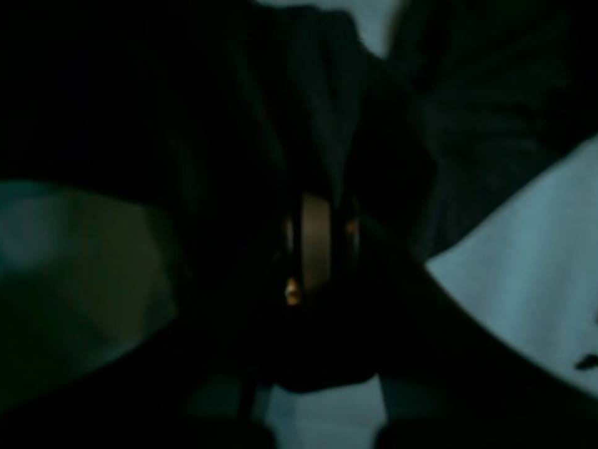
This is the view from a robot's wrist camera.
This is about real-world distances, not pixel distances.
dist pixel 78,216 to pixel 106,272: 3.2 centimeters.
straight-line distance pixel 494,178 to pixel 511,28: 8.3 centimeters.
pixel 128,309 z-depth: 18.6 centimeters.
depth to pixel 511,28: 18.1 centimeters.
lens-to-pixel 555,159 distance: 19.3 centimeters.
